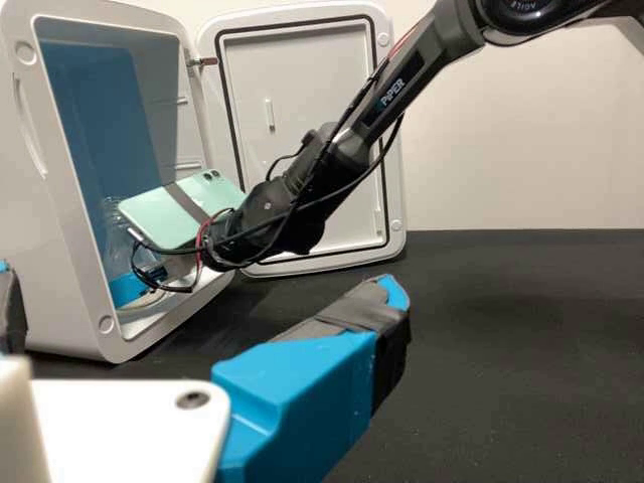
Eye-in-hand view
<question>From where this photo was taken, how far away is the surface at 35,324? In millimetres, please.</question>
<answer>482 millimetres</answer>
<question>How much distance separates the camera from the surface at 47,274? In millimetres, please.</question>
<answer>449 millimetres</answer>
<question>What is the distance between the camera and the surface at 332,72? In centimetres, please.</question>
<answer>61.2 centimetres</answer>
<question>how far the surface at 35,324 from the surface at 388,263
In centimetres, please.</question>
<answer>46.0 centimetres</answer>
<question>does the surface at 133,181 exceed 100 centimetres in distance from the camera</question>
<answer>no</answer>
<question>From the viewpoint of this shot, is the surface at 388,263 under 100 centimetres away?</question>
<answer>yes</answer>
